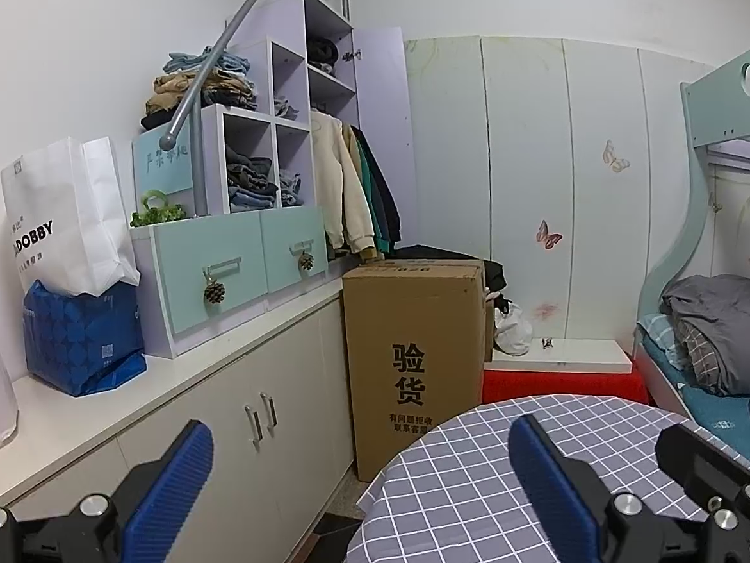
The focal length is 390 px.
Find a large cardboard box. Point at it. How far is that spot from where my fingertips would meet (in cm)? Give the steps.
Where the fingertips would meet: pixel (358, 417), depth ≈ 13.1 cm
Large cardboard box: pixel (414, 318), depth ≈ 123.9 cm
Ahead = object depth - fingertip depth = 123.9 - 13.1 = 110.8 cm
Right of the fingertips ≈ 17.5 cm
Down from the fingertips ≈ -2.4 cm
Distance = √(ahead² + right² + down²) = √(110.8² + 17.5² + (-2.4)²) = 112.2 cm
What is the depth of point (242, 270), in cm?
100.6
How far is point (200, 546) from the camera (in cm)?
70.6
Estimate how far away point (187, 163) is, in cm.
94.2
